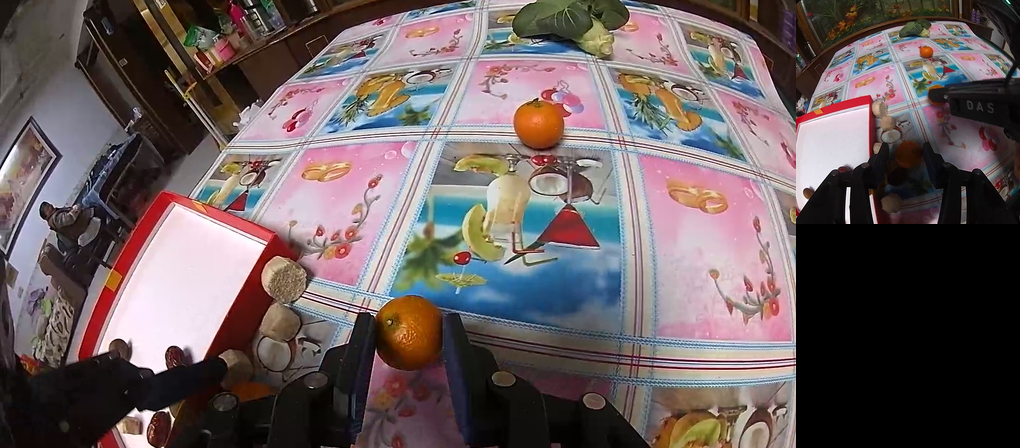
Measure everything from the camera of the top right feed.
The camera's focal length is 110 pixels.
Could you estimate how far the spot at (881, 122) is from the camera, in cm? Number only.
15.9
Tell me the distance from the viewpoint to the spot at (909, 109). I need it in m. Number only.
0.179
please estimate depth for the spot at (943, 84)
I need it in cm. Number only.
20.0
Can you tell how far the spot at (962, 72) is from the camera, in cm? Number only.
21.5
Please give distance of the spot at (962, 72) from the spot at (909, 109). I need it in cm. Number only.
16.0
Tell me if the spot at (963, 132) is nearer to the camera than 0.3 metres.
Yes.
